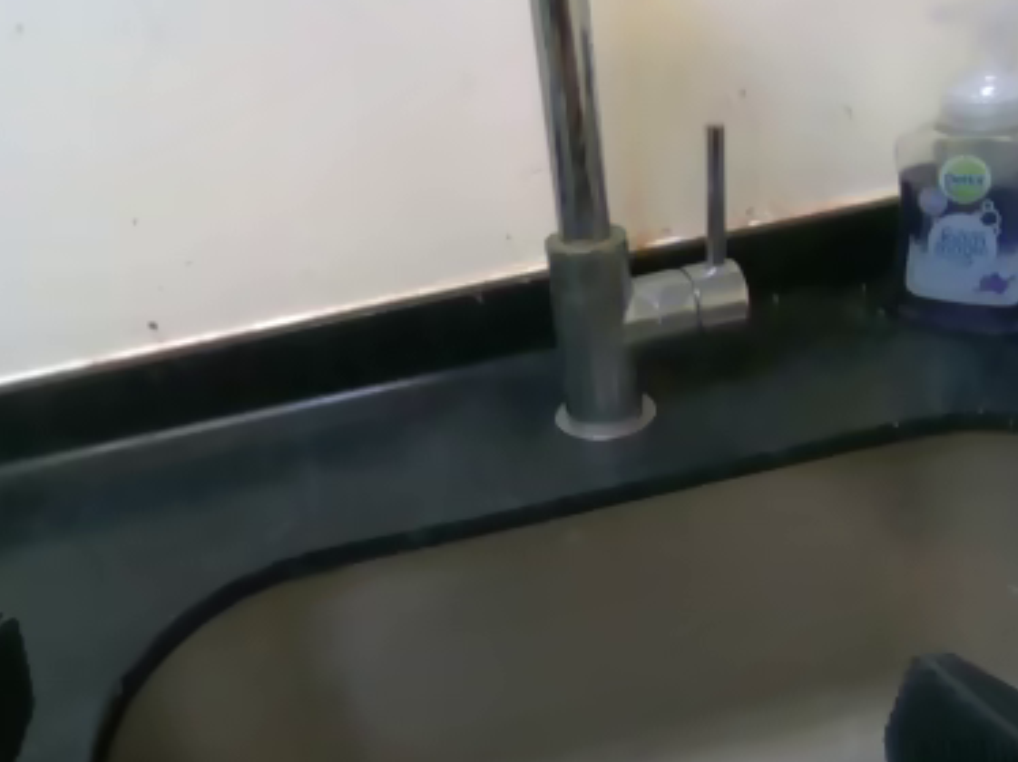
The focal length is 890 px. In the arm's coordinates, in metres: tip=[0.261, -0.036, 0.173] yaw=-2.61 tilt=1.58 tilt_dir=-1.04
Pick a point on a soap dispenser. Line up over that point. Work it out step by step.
Soap dispenser: at (986, 213)
Spot straight below the gripper: below the picture
Gap right in the picture ~ 0.233 m
Gap up in the picture ~ 0.353 m
Picture right, in the arm's axes = (cos(yaw), sin(yaw)) = (cos(-2.61), sin(-2.61)) = (-0.862, -0.507)
Picture up, in the arm's axes = (-sin(yaw), cos(yaw)) = (0.507, -0.862)
Move = gap right * picture right + gap up * picture up = 0.233 * (-0.862, -0.507) + 0.353 * (0.507, -0.862) = (-0.022, -0.422) m
Target = tip + move = (0.261, -0.036) + (-0.022, -0.422) = (0.239, -0.458) m
Distance to move = sqrt((-0.022)**2 + (-0.422)**2) = 0.423 m
Lined up before moving (within 0.02 m)? 0.423 >= 0.02, so no
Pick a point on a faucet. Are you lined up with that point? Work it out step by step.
Faucet: at (575, 142)
Spot straight below the gripper: below the picture
Gap right in the picture ~ 0.038 m
Gap up in the picture ~ 0.305 m
Picture right, in the arm's axes = (cos(yaw), sin(yaw)) = (cos(-2.61), sin(-2.61)) = (-0.862, -0.507)
Picture up, in the arm's axes = (-sin(yaw), cos(yaw)) = (0.507, -0.862)
Move = gap right * picture right + gap up * picture up = 0.038 * (-0.862, -0.507) + 0.305 * (0.507, -0.862) = (0.122, -0.282) m
Target = tip + move = (0.261, -0.036) + (0.122, -0.282) = (0.383, -0.318) m
Distance to move = sqrt(0.122**2 + (-0.282)**2) = 0.307 m
Lined up (within 0.02 m)? 0.307 >= 0.02, so no
